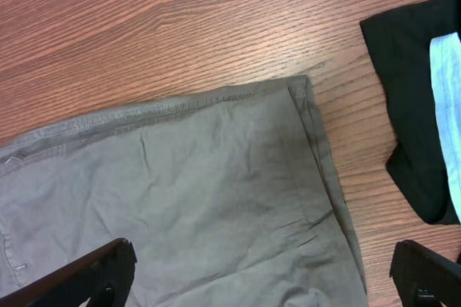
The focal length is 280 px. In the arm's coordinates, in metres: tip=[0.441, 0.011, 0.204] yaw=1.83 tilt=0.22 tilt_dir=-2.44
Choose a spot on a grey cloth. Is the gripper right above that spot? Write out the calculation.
Grey cloth: at (194, 174)
Going straight down, the gripper lands at: (282, 140)
Offset right in the image ≈ -0.102 m
Offset up in the image ≈ -0.043 m
Image right, in the arm's axes = (cos(yaw), sin(yaw)) = (cos(1.83), sin(1.83)) = (-0.256, 0.967)
Image up, in the arm's axes = (-sin(yaw), cos(yaw)) = (-0.967, -0.256)
Move = offset right × image right + offset up × image up = -0.102 × (-0.256, 0.967) + (-0.043) × (-0.967, -0.256) = (0.068, -0.088) m
Goal = tip + move = (0.441, 0.011) + (0.068, -0.088) = (0.509, -0.077) m
Length of the move = √(0.068² + (-0.088)²) = 0.111 m
Lined up (within 0.02 m)? 0.111 ≥ 0.02, so no
